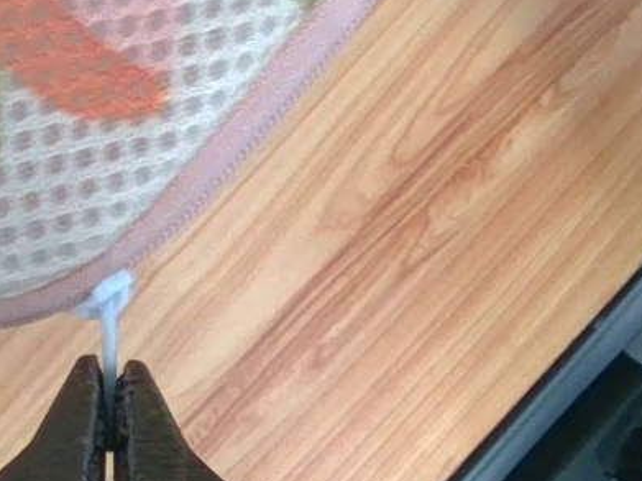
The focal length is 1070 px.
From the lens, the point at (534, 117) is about 248 millimetres away.
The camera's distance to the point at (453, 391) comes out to 256 millimetres.
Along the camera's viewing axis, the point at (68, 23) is 122 millimetres out.
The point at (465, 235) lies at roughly 246 millimetres from the camera.
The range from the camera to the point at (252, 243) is 213 millimetres.
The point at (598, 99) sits 258 millimetres from the camera.
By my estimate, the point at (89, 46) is 123 millimetres from the camera.
